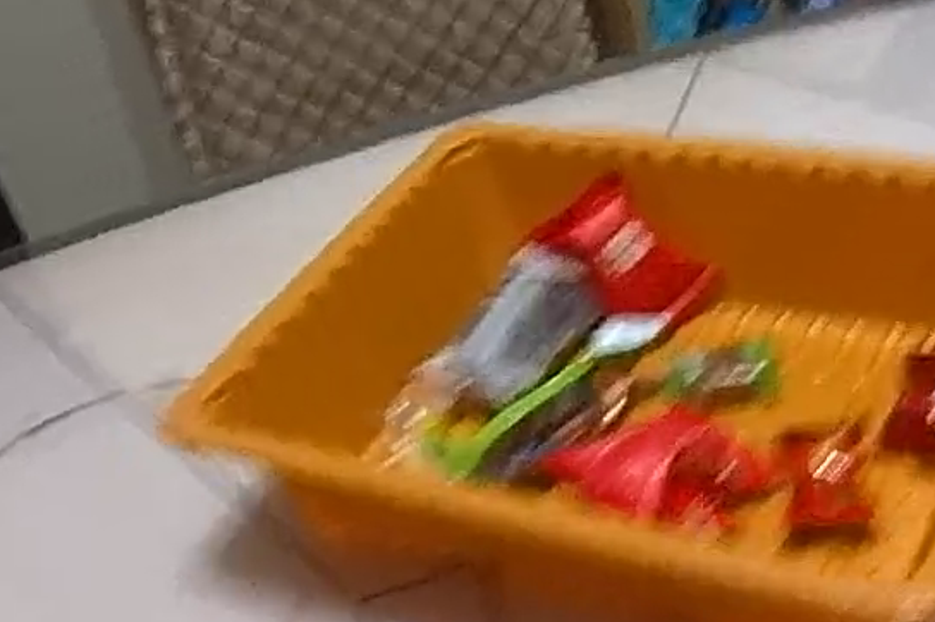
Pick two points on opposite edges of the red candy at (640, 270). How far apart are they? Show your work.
True span: about 6.5 cm
Endpoints: (572, 203), (687, 316)
Span in the image = sqrt((687 - 572)^2 + (316 - 203)^2) = 161 px
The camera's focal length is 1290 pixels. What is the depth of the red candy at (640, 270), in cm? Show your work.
Distance from the camera = focal length * true span / span in the image = 1290 * 6.5 / 161 = 52.1 cm
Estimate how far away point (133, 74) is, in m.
1.468
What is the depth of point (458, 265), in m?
0.547
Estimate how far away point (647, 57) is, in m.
0.730
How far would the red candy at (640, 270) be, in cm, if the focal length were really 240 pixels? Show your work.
Distance from the camera = focal length * true span / span in the image = 240 * 6.5 / 161 = 9.7 cm
